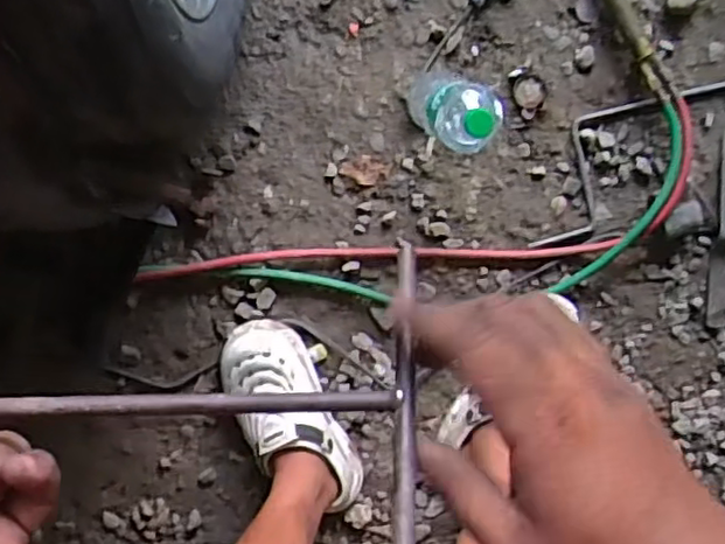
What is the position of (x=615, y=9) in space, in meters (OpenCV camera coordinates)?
(0.333, -0.344, 0.980)

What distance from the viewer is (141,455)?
3.678ft

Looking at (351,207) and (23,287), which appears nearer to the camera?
(23,287)

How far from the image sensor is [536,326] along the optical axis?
0.325m

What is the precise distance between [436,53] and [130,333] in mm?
575

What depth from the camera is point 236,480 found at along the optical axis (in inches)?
44.35

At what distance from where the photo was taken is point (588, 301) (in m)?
1.053

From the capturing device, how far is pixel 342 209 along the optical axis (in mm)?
1057

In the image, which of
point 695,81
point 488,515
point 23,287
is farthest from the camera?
point 695,81

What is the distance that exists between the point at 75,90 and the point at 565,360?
1.382 feet

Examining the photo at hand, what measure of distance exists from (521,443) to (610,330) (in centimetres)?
82.4

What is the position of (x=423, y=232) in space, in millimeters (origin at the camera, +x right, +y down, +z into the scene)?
(85, -55, 1059)

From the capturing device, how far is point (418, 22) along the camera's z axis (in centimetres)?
100.6

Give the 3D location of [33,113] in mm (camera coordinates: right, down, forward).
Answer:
(-227, -109, 537)

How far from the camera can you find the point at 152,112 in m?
0.683

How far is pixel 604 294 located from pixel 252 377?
0.501m

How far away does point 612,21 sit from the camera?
3.237 feet

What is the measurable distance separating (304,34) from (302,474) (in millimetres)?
588

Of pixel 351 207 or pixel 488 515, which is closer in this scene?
pixel 488 515

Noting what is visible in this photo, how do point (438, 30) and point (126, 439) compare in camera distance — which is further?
point (126, 439)

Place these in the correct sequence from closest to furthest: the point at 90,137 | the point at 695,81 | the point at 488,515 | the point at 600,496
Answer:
the point at 600,496 → the point at 488,515 → the point at 90,137 → the point at 695,81

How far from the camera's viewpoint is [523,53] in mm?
1010

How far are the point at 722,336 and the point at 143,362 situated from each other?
82.3 centimetres
